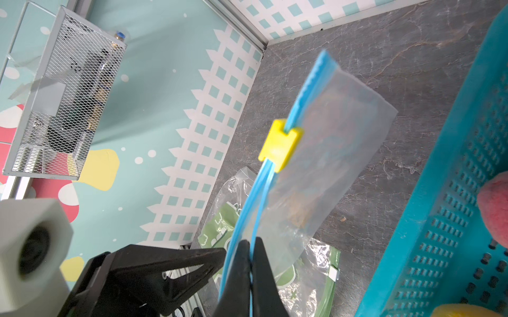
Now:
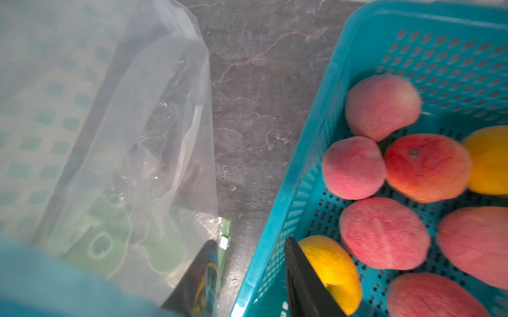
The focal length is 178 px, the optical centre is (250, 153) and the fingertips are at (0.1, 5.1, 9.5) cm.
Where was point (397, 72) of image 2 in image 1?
out of view
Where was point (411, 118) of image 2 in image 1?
out of view
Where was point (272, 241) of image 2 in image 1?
[391, 284]
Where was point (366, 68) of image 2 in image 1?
out of view
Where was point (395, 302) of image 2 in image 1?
out of view
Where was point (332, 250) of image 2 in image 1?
out of view
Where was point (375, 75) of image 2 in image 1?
out of view
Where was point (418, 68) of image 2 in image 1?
out of view
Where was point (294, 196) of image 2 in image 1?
[423, 235]
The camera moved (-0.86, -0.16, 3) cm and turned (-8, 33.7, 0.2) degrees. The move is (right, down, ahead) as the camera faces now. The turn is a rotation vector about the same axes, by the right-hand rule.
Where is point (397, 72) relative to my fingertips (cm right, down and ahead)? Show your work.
In image 1: out of view, so can't triangulate
Depth by eye ≈ 20.8 cm
Right of the camera ≈ 17.3 cm
Down from the camera ≈ -8.9 cm
From the fingertips = (right, down, depth) − fingertips = (17.3, -8.9, 20.8) − (0.1, 5.1, 9.5) = (17.2, -14.0, 11.3) cm
If I closed now, would that point be between the fingertips? no
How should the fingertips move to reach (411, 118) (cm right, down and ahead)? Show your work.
In image 1: out of view, so can't triangulate
Depth by eye ≈ 19.2 cm
Right of the camera ≈ 17.5 cm
Down from the camera ≈ -3.5 cm
From the fingertips = (right, down, depth) − fingertips = (17.5, -3.5, 19.2) − (0.1, 5.1, 9.5) = (17.4, -8.6, 9.7) cm
If I closed now, would that point be between the fingertips? no
